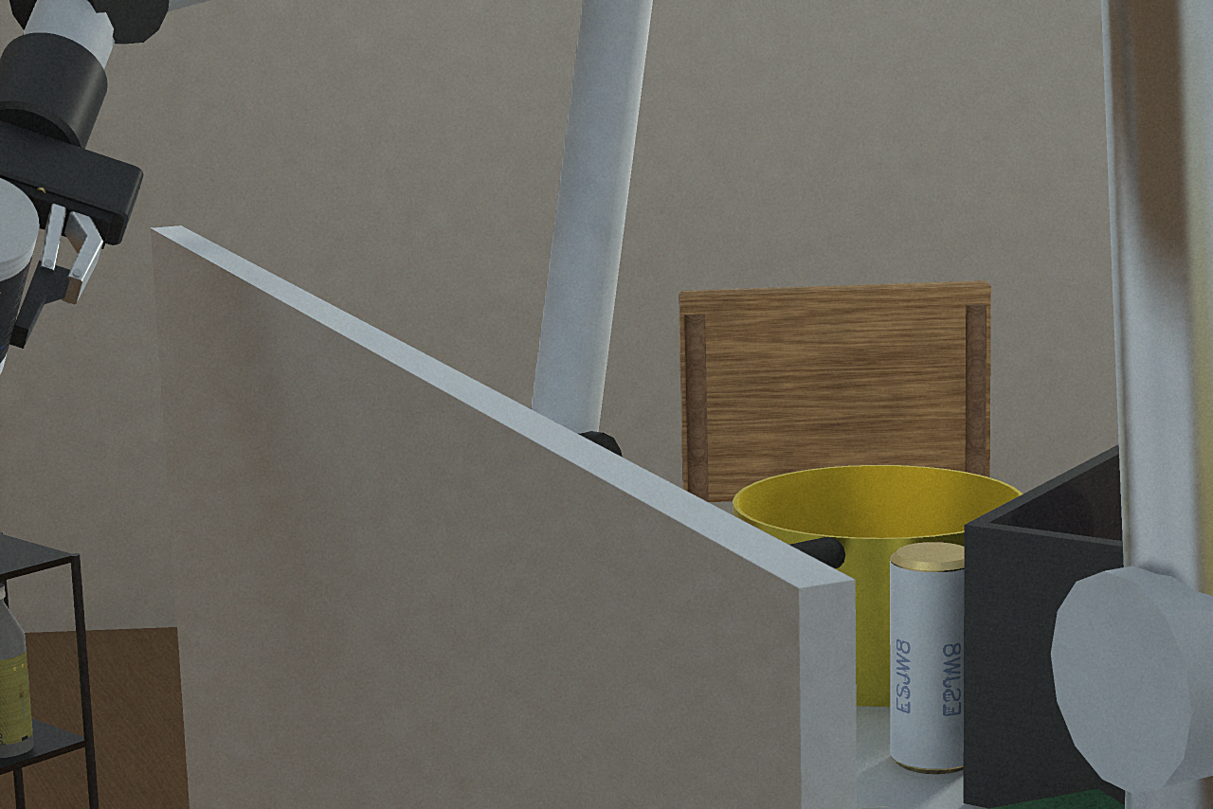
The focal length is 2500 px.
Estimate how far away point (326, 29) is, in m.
4.57
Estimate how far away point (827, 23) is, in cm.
459.9
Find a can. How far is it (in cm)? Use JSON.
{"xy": [927, 657], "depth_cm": 150.1}
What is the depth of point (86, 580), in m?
4.77
